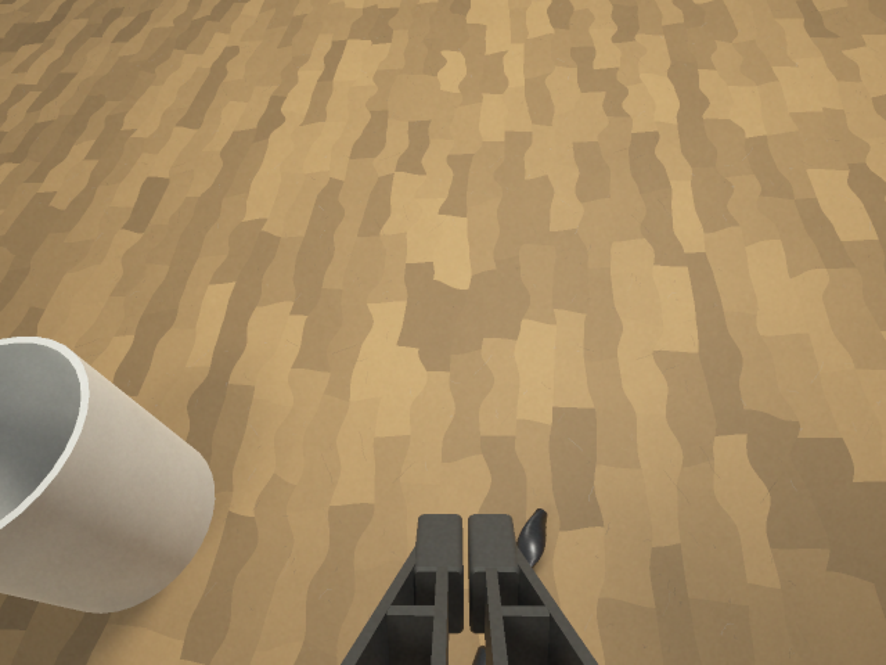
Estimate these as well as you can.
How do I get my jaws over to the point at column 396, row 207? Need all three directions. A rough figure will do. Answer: It's 0.04 m left, 0.04 m up and 0.31 m forward.
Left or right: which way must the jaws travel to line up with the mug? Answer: Should be left.
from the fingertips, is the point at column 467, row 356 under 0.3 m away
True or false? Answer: true
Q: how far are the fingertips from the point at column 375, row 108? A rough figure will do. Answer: About 0.43 m.
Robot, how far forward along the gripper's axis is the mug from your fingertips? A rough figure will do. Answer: The mug: 0.09 m.
